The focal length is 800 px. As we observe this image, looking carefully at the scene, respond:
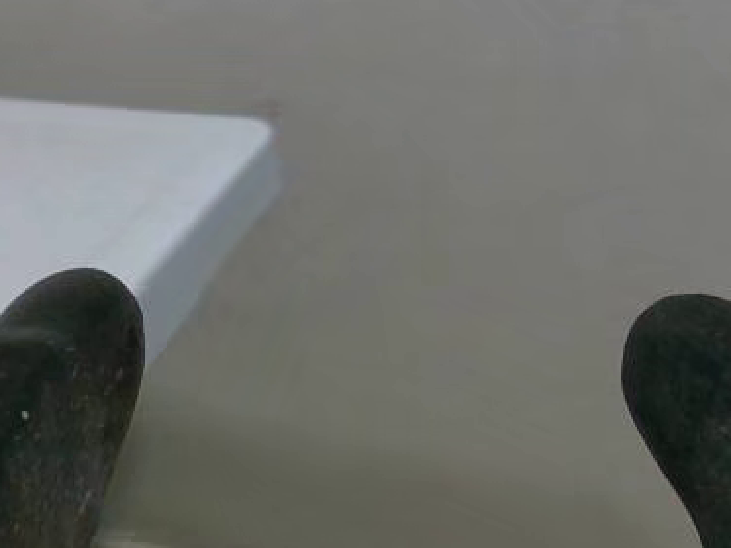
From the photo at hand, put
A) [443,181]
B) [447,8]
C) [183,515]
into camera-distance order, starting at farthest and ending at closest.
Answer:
[183,515], [443,181], [447,8]

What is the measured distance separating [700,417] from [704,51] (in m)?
0.488

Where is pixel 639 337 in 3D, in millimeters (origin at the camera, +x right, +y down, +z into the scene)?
(35, 8, 102)

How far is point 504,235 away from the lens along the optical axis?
1.994 feet

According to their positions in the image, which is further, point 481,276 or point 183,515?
point 183,515

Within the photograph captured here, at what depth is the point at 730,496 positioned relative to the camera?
0.082 m

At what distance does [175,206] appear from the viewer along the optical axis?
411 mm

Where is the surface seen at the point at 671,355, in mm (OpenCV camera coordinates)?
(36, 9, 93)

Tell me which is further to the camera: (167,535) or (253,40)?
(167,535)

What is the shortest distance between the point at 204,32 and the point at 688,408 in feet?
1.815

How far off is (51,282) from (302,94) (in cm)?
51.5

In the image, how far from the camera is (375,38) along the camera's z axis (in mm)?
556

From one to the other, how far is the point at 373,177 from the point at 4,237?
299 mm

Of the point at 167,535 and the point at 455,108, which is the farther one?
the point at 167,535

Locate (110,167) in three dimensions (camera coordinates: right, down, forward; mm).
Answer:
(-146, -62, 447)

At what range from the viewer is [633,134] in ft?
1.797

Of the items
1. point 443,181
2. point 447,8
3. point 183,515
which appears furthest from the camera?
point 183,515

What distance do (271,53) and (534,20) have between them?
0.190 meters

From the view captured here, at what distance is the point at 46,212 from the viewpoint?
15.80 inches

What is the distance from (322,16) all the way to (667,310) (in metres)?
0.501

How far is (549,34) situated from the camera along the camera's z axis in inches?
20.75

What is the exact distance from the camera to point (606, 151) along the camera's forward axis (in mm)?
559

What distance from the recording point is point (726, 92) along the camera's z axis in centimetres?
52.0
